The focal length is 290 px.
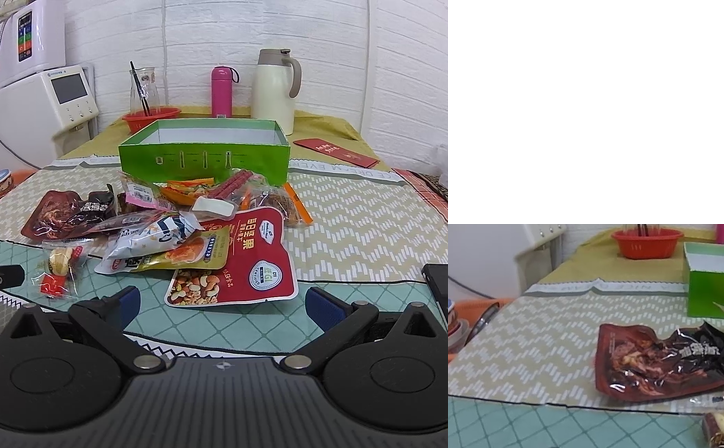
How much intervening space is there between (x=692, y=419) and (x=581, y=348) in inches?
6.50

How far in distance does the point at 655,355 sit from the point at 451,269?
28.66 inches

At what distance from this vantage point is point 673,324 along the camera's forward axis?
0.370 m

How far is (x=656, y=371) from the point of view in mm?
263

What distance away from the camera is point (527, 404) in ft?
0.898

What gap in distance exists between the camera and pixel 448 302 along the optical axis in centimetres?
67.5

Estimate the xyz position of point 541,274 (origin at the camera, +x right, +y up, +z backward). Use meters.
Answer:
(-0.144, 0.190, -0.875)

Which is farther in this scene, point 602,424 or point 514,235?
point 514,235

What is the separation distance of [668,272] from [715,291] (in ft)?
0.774

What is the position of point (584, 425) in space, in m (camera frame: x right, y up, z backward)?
(-0.003, -0.075, -0.236)

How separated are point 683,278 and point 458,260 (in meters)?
0.624

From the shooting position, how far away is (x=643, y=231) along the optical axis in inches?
27.69

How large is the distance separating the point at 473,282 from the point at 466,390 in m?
0.558

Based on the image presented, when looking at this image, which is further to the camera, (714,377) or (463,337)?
(463,337)

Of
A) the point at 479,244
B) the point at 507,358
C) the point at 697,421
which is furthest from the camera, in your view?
the point at 479,244

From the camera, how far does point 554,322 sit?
0.424 m

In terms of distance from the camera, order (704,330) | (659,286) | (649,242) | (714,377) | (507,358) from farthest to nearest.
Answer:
(649,242), (659,286), (507,358), (704,330), (714,377)

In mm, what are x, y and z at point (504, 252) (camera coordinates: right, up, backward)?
(-219, 220, -710)

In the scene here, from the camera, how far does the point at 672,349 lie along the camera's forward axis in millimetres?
283

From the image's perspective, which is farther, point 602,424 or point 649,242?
point 649,242

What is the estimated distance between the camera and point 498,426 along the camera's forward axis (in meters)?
0.250

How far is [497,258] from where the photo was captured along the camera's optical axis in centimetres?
72.5

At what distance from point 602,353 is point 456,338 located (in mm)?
528
